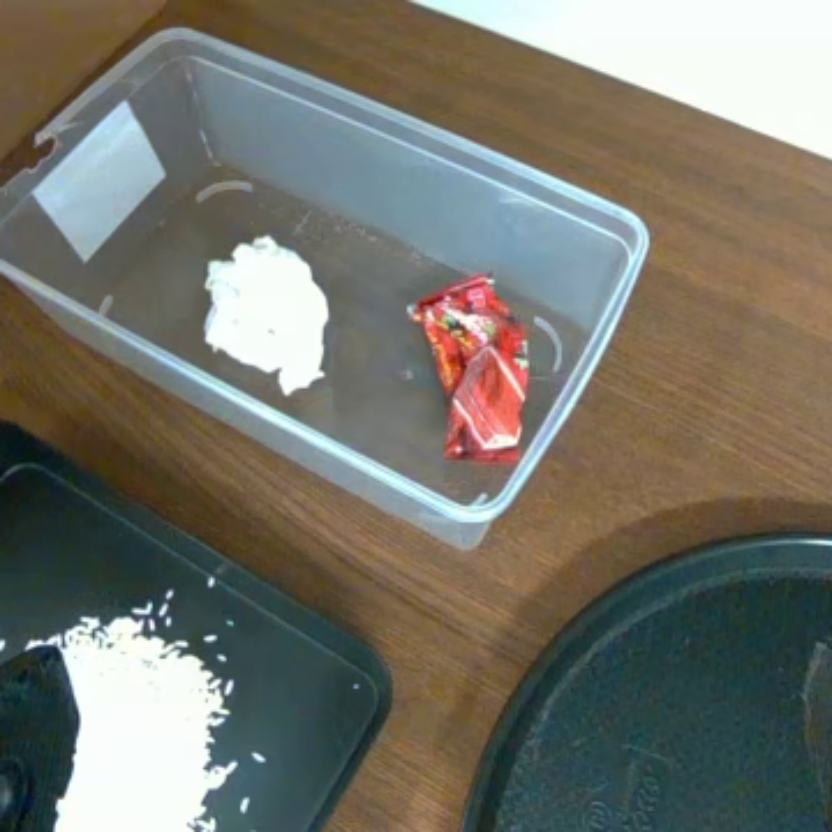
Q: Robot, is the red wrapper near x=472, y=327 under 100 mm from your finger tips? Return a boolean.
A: False
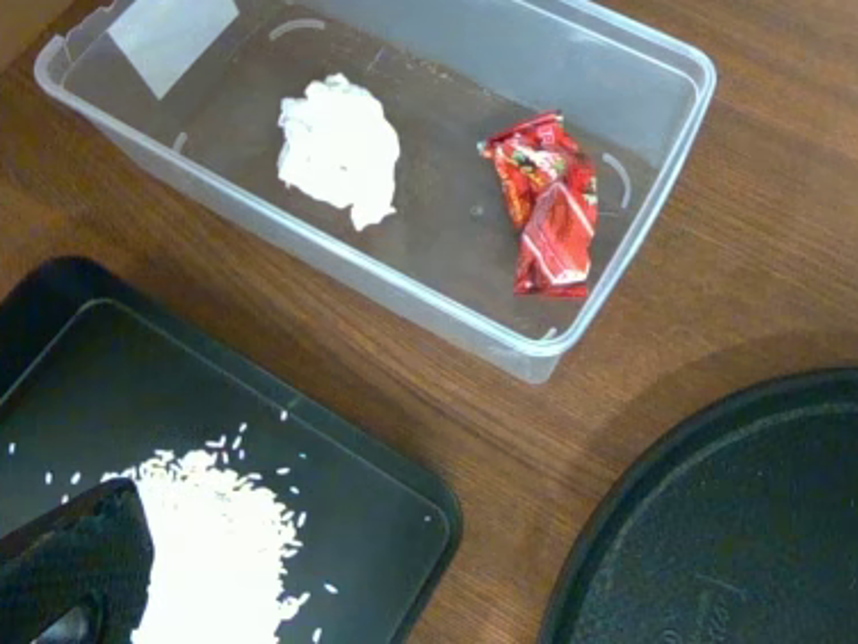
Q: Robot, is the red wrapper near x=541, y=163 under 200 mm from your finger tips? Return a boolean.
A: False
